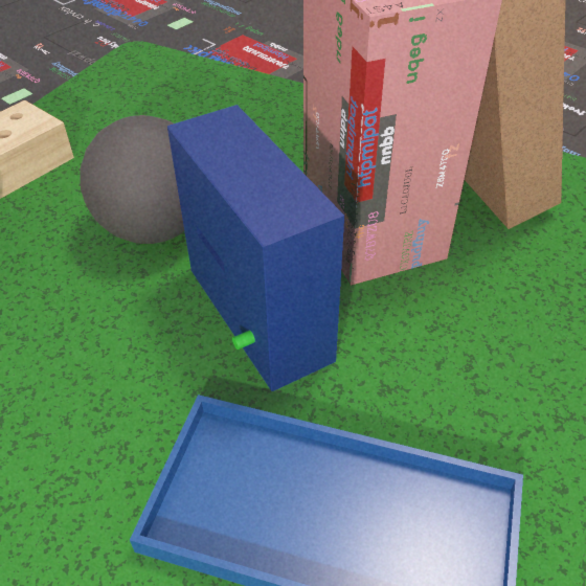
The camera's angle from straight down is 43 degrees.
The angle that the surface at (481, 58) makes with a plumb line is 0 degrees.
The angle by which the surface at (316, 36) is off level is 90 degrees.
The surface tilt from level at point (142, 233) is 72 degrees.
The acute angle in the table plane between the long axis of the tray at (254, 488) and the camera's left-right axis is 16 degrees.
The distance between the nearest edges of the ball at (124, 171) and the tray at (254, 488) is 3.8 inches.
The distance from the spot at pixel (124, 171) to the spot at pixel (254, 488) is 6.4 inches.
